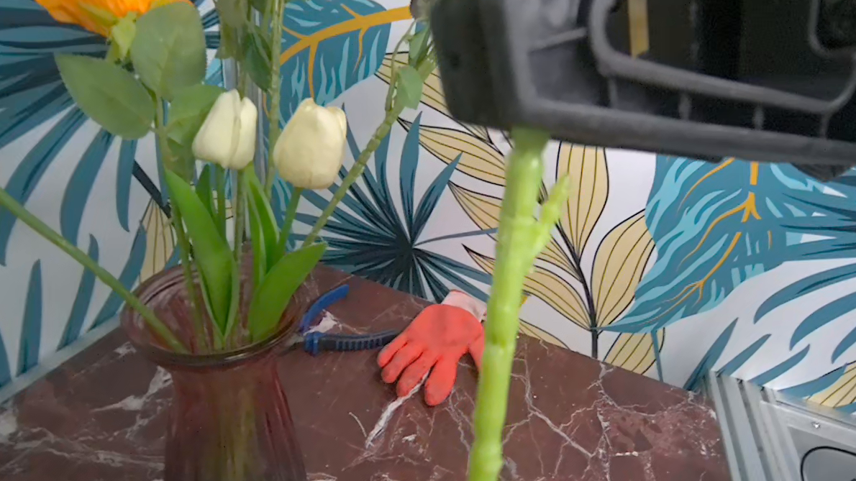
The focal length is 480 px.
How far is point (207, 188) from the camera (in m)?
0.29
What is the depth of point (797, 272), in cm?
60.6
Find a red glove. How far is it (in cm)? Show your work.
Position in the image: (444, 331)
Edges: (407, 326), (455, 374)
Apparent size = √((455 − 407)² + (374 − 326)²) = 68 px
Actual size ≈ 8.7 cm
Depth = focal length × actual size / apparent size = 480 × 8.7 / 68 = 61.4 cm
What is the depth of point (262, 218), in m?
0.31
